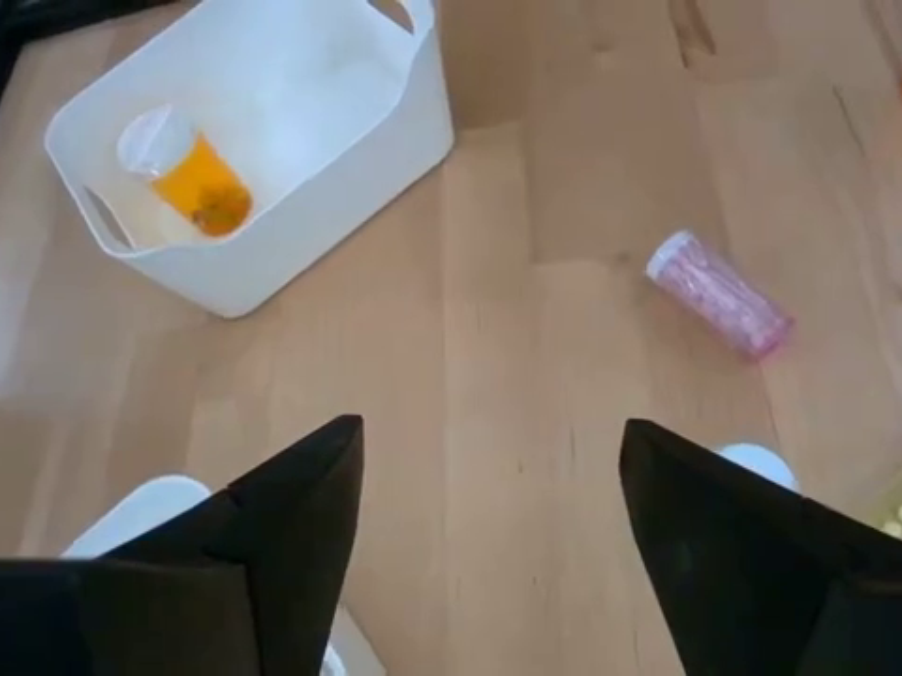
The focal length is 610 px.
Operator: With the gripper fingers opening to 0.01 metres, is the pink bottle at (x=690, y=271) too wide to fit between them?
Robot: Yes.
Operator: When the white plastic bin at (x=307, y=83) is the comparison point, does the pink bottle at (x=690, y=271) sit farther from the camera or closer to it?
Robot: closer
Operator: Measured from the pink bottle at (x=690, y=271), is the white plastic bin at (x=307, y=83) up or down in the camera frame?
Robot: up
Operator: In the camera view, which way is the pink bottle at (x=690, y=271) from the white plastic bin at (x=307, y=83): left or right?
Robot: right
